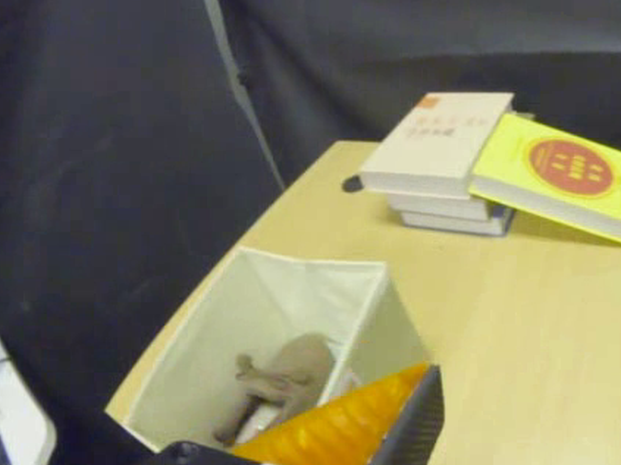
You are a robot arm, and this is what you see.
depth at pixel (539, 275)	57 cm
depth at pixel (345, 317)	52 cm
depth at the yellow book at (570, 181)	57 cm
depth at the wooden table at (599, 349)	44 cm
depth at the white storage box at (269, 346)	58 cm
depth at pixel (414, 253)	70 cm
